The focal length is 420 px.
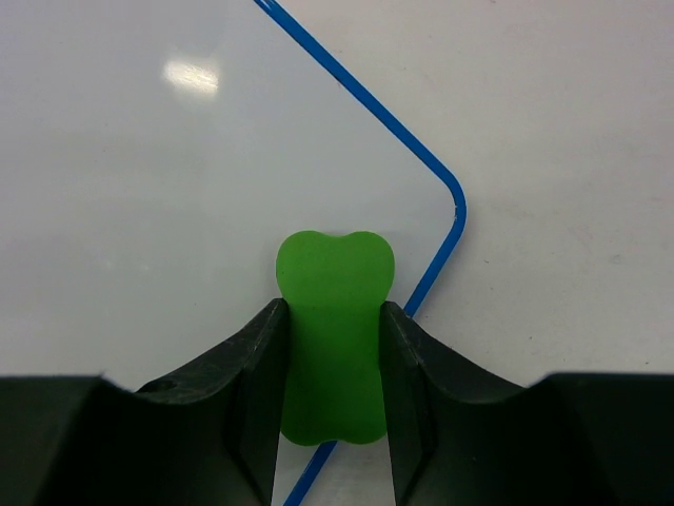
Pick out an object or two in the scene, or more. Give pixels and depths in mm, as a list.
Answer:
- green eraser (335, 369): 137 mm

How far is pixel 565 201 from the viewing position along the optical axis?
0.196 metres

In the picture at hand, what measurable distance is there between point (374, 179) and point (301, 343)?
4.38 inches

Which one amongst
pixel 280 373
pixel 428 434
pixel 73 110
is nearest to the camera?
pixel 428 434

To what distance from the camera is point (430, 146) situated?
0.725ft

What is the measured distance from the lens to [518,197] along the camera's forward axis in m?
0.201

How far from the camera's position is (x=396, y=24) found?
0.258 metres

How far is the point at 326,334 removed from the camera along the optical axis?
0.137m

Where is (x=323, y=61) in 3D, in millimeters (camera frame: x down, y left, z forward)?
(-118, 7, 257)

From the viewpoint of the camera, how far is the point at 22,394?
0.034 metres

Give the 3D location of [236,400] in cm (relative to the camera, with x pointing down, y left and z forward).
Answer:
(2.6, 1.7, 7.2)

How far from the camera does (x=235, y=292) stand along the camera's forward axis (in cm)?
21.0

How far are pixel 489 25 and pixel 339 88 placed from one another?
0.097m

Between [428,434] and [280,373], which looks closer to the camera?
[428,434]

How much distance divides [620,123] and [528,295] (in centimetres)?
10.4

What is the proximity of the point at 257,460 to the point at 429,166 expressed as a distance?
0.554 feet

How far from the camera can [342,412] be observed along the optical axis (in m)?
0.137

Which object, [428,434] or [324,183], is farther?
[324,183]
